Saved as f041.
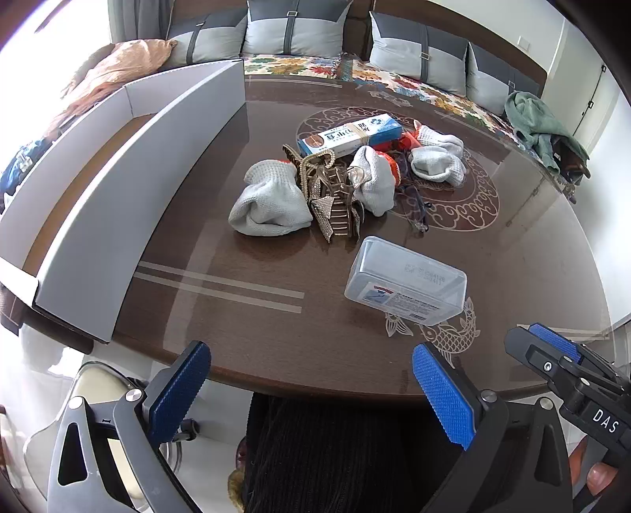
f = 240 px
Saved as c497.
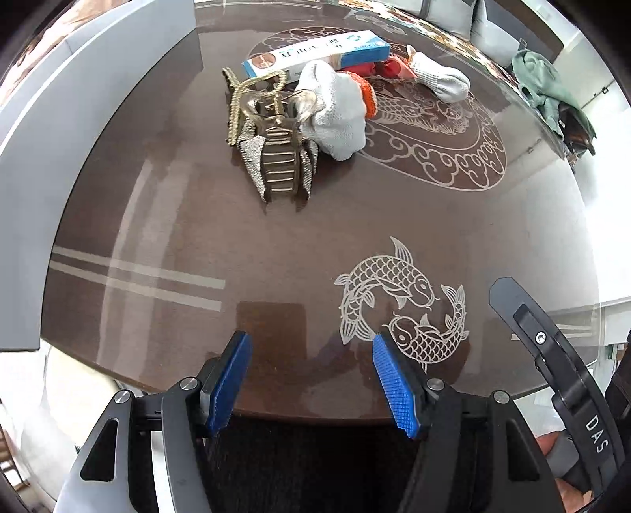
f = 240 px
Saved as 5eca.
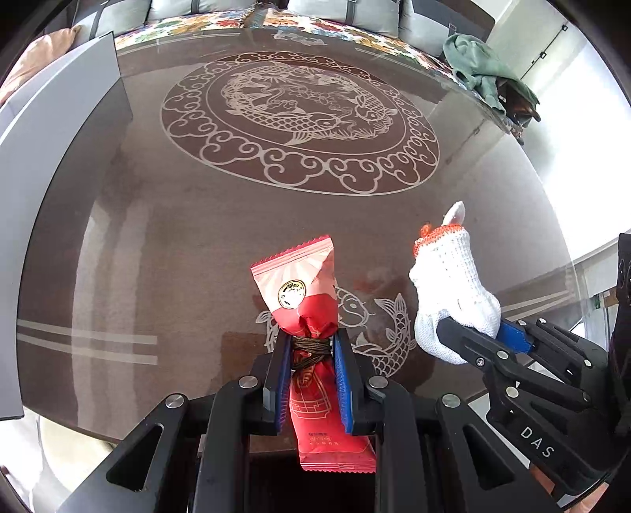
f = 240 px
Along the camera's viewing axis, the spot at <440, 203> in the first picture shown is 0.285 m out.
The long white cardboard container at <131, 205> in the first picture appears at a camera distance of 0.181 m.
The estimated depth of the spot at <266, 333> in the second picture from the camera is 0.141 m.
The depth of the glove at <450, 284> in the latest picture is 0.121 m.
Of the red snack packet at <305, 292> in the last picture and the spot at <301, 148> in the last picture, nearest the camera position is the red snack packet at <305, 292> in the last picture.
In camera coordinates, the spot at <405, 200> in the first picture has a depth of 0.279 m.
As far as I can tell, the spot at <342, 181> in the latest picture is 0.202 m from the camera.
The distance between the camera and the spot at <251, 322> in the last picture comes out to 0.150 m.
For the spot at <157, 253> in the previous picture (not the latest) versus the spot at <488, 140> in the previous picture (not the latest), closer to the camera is the spot at <157, 253> in the previous picture (not the latest).
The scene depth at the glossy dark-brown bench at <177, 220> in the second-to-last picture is 0.146 m.
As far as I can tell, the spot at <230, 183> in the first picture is 0.271 m from the camera.
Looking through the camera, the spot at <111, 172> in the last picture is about 0.157 m away.
